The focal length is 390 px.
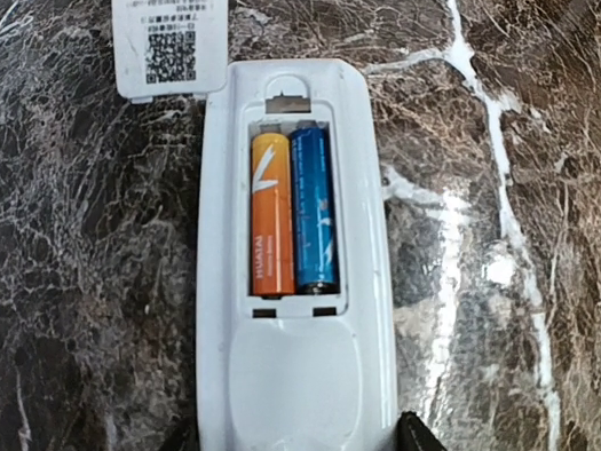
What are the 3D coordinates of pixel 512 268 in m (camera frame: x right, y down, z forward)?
(0.068, 0.014, 0.113)

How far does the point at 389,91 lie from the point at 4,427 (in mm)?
175

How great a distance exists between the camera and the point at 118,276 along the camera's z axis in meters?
0.11

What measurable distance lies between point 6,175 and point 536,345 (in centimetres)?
19.3

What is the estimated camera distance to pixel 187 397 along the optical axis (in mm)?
98

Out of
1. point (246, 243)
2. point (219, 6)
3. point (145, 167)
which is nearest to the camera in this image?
point (219, 6)

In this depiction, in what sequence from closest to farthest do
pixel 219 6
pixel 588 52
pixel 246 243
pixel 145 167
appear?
pixel 219 6, pixel 246 243, pixel 145 167, pixel 588 52

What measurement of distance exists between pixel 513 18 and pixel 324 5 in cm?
9.2

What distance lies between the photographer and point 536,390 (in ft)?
0.33

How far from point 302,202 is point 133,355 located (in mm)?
65

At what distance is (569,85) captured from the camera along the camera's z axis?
0.14 m

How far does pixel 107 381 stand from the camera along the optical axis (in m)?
0.10

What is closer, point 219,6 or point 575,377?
point 219,6

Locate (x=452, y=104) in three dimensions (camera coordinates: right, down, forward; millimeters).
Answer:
(55, -44, 131)

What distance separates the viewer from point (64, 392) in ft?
0.32

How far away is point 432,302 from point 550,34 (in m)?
0.15

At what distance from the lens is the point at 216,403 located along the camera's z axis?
8.4 cm

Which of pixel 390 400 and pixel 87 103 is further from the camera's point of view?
pixel 87 103

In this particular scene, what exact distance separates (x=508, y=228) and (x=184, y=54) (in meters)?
0.11

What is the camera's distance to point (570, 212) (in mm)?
120

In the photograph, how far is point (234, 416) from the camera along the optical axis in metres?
0.08

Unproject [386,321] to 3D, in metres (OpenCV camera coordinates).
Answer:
(0.021, 0.023, 0.091)

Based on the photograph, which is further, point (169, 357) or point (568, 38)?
point (568, 38)
